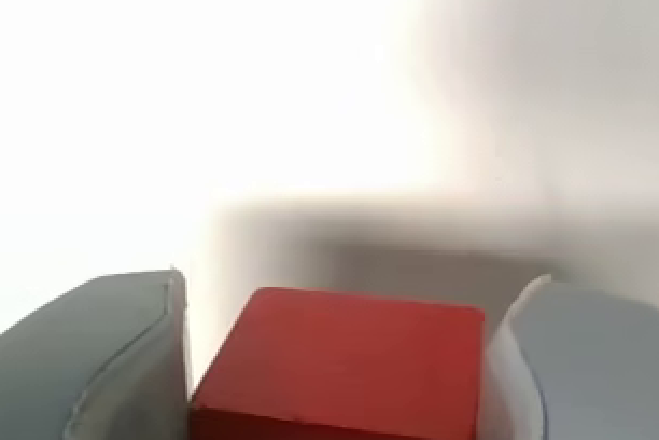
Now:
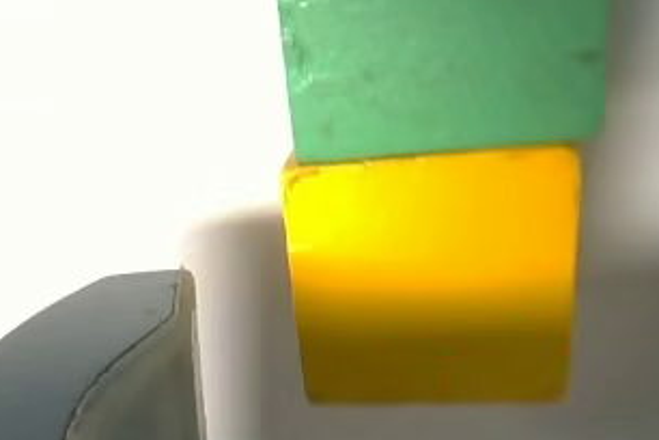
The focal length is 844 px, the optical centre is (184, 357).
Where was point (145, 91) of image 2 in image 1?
out of view
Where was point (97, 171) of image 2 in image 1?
out of view
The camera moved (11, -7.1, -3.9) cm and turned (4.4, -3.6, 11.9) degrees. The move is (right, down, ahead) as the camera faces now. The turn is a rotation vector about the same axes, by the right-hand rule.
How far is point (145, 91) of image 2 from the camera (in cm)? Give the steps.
Same point in image 1: out of view, so can't triangulate
Depth ≈ 16.1 cm
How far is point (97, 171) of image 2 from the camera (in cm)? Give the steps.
Same point in image 1: out of view, so can't triangulate
Depth ≈ 17.2 cm
